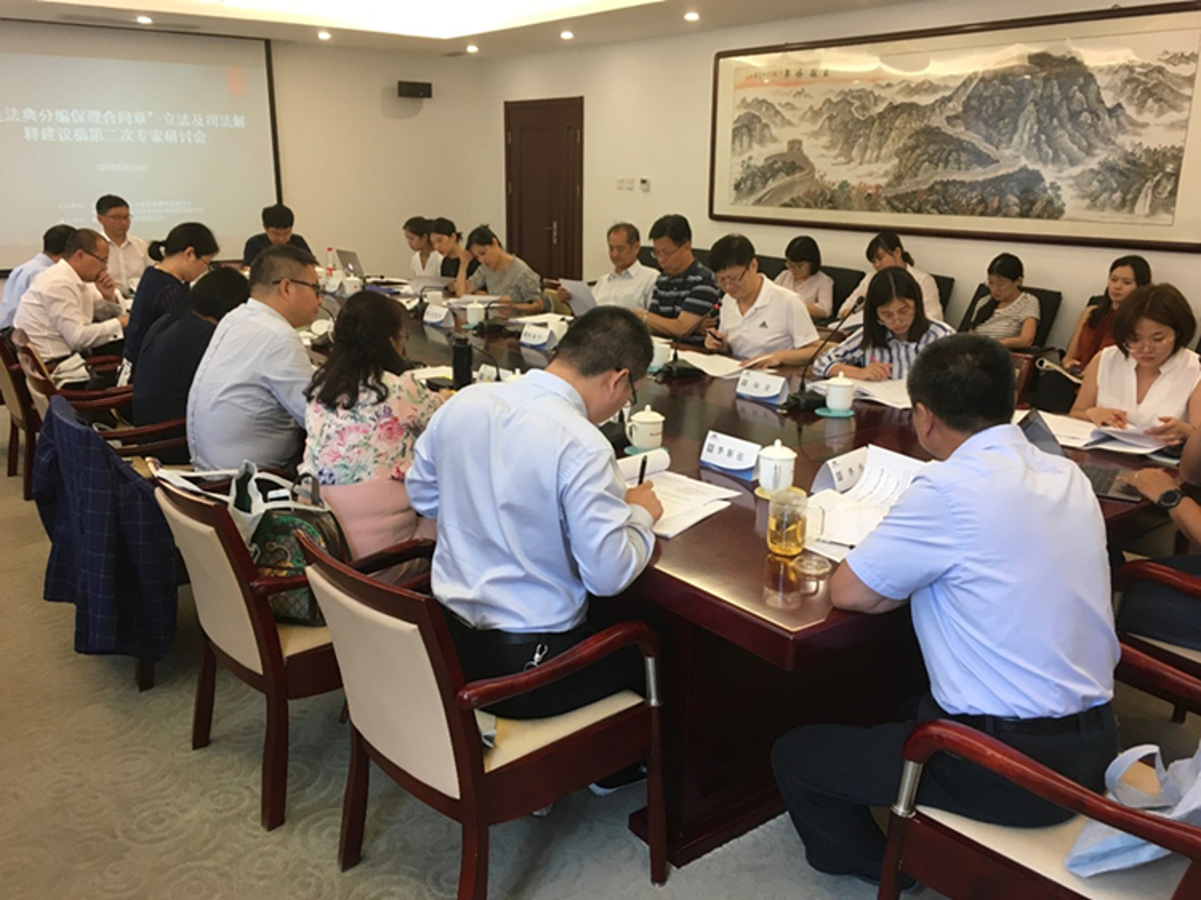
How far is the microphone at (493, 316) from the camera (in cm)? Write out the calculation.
Opposite edges: (470, 328), (507, 328)
Real size across the view ≈ 19.0 cm
Size in the image = 507 − 470 = 37 px
Focal length ≈ 1010 px
Depth = focal length × real size ÷ size in the image = 1010 × 19.0 ÷ 37 = 518.6 cm
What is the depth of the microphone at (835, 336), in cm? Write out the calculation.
Opposite edges: (857, 302), (813, 412)
Real size across the view ≈ 42.6 cm
Size in the image = √((857 − 813)² + (412 − 302)²) = 118 px
Depth = focal length × real size ÷ size in the image = 1010 × 42.6 ÷ 118 = 364.6 cm
